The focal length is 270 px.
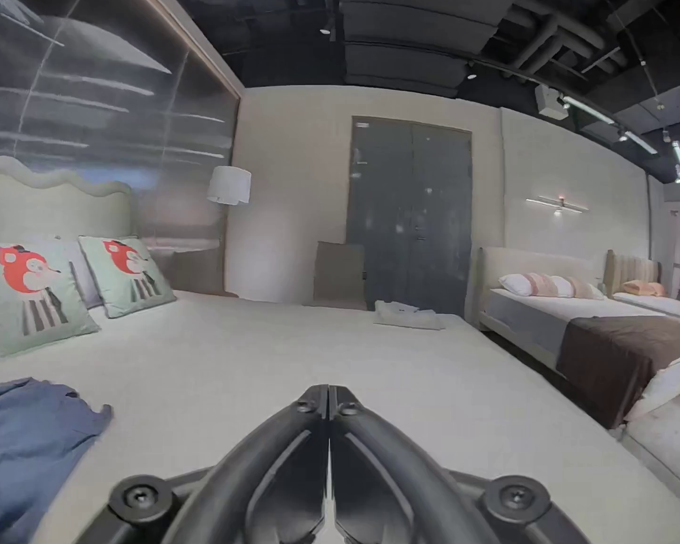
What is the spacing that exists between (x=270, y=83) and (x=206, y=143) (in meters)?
1.234

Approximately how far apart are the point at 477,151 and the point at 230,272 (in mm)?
3220

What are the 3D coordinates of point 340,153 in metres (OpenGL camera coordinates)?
(0.008, 1.313, -2.795)

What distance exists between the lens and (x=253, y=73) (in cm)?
273.1

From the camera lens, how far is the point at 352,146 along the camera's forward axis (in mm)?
2784

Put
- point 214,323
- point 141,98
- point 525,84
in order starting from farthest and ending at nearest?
point 525,84 → point 141,98 → point 214,323

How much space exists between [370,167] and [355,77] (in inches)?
43.79

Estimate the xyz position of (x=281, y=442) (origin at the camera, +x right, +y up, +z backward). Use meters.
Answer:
(-0.018, -0.052, -0.070)

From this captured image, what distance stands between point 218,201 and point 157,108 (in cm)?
97.9

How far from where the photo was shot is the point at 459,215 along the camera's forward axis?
2815 mm

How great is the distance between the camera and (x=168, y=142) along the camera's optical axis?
5.601 ft

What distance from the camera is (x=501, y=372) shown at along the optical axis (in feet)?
2.162

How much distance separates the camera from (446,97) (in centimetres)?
267.4

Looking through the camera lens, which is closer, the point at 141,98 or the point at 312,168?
the point at 141,98

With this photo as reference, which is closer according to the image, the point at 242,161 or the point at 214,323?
the point at 214,323

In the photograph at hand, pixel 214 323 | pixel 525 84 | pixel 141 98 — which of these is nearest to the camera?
pixel 214 323

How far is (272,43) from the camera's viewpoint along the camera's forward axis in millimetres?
2650

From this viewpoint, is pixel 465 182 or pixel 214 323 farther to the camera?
pixel 465 182

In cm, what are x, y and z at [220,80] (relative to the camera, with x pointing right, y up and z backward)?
(-127.8, 207.2, -224.0)

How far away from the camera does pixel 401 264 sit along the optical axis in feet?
9.470

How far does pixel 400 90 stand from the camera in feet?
8.839

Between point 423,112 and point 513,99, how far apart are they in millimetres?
1432

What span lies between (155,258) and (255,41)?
10.337 feet
